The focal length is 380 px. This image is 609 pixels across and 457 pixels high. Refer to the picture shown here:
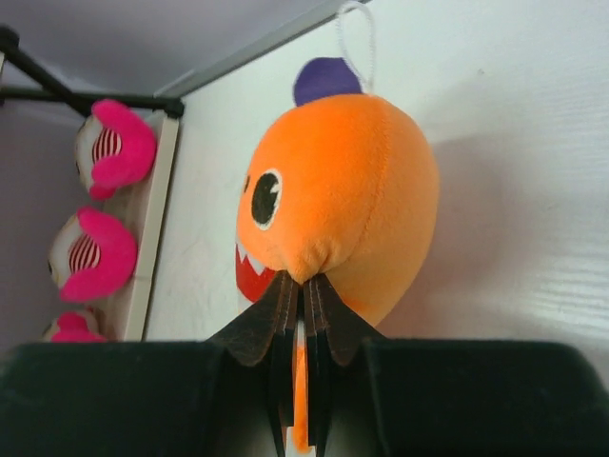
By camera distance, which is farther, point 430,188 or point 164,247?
point 164,247

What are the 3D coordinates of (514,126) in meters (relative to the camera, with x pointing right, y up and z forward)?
(0.114, 0.054, 0.199)

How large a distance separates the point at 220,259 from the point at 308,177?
293 mm

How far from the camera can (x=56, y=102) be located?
0.542 m

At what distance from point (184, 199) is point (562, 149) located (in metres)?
0.427

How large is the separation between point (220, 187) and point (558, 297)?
0.345 m

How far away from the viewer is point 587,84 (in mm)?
178

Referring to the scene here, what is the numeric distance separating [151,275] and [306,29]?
0.365 m

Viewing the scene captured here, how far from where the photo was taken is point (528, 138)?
0.193m

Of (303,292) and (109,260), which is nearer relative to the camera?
(303,292)

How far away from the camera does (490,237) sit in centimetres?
19.8

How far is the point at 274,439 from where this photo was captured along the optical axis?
0.072 metres

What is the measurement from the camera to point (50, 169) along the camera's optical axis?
62.0cm

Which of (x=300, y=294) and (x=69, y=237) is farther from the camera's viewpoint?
(x=69, y=237)

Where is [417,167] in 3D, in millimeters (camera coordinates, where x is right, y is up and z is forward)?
(42, 22, 136)

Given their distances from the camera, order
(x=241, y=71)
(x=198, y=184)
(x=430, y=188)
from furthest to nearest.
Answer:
(x=198, y=184), (x=241, y=71), (x=430, y=188)

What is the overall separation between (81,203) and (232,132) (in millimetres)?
376

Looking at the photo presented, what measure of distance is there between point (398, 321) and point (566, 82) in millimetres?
155

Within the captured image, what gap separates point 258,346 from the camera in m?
0.074

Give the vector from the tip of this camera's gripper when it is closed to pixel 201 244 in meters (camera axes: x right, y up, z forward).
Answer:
(-0.115, -0.001, 0.289)

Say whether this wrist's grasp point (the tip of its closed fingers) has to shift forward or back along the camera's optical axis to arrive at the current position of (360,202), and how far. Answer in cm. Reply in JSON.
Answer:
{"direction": "back", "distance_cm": 2.8}

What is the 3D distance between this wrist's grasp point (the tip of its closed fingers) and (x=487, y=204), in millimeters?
120

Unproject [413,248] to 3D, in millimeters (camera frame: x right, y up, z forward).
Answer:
(41, -8, 137)

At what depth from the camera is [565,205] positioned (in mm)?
175

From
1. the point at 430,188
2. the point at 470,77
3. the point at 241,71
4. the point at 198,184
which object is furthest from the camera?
the point at 198,184

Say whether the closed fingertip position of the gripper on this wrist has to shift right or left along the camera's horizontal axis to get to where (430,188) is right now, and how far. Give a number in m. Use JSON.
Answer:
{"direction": "right", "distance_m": 0.052}

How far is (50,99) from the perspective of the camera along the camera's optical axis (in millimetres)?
533
